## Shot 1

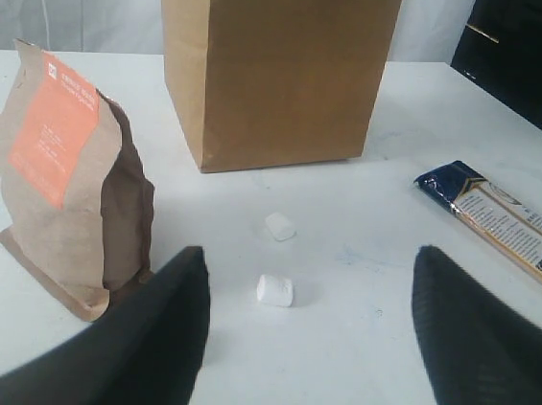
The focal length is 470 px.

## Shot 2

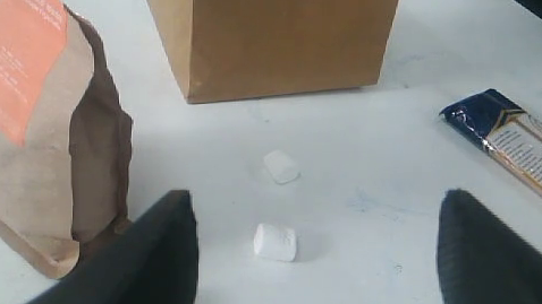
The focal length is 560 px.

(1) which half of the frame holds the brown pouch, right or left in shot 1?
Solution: Left.
